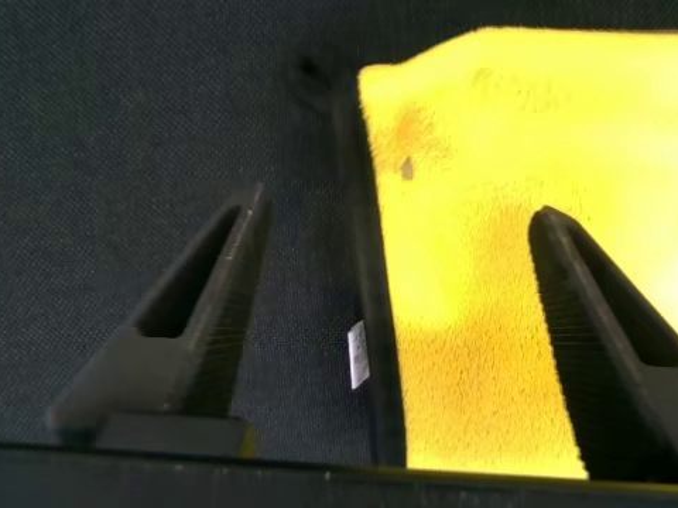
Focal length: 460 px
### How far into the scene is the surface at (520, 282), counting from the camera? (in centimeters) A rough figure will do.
~16cm

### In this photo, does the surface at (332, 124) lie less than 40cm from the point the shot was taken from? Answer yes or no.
Yes

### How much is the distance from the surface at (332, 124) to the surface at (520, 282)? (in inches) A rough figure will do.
~4in

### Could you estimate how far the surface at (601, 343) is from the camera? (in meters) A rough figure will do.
~0.09m

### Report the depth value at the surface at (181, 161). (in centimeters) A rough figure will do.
~18cm

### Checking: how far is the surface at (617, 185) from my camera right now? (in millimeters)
~158mm

